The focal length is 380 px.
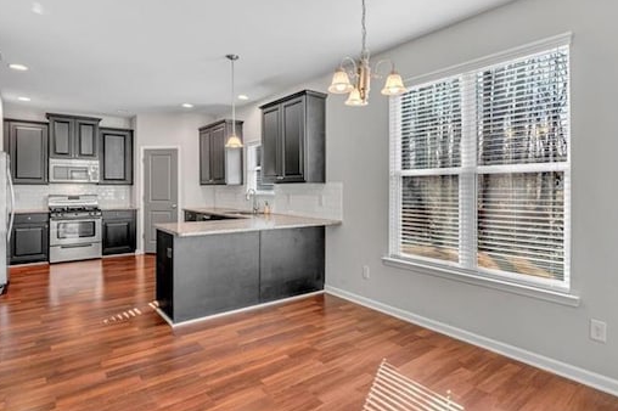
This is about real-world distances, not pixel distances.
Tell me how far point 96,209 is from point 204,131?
7.71 feet

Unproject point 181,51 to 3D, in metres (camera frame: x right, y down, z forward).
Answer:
(-1.29, -1.57, 3.82)

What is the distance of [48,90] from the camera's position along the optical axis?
209 inches

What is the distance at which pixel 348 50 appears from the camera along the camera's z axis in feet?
12.1

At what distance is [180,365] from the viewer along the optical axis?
2723 mm

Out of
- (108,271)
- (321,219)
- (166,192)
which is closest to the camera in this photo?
(321,219)

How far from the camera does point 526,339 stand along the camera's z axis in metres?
2.68

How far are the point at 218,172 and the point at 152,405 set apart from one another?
4641 millimetres

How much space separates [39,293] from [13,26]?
9.75ft

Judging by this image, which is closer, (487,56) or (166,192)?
(487,56)

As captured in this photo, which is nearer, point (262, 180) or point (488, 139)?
point (488, 139)

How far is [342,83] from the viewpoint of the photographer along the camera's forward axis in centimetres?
214

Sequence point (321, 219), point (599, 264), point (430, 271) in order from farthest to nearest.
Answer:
point (321, 219)
point (430, 271)
point (599, 264)

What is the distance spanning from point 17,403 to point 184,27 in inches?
114

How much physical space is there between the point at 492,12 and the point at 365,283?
275 centimetres

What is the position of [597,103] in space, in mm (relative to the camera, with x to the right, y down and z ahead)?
(1816, -639, 2276)

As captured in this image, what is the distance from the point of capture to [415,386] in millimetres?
2399

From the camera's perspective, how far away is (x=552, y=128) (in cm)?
251

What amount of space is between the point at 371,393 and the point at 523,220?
1.62 m

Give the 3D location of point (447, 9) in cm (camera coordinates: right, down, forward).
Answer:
(107, -152, 282)

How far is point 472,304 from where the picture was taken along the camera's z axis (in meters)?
3.02

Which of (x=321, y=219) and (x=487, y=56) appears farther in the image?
(x=321, y=219)

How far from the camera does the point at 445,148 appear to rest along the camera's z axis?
3221 millimetres
